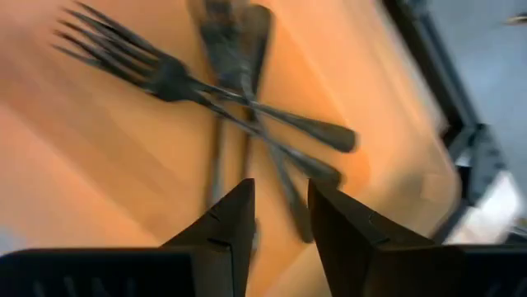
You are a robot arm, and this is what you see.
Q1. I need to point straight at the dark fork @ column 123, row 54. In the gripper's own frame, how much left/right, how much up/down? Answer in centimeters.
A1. Left: 8.9 centimeters, up: 5.2 centimeters.

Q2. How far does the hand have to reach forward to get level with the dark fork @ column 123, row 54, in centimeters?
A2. Roughly 6.4 centimeters.

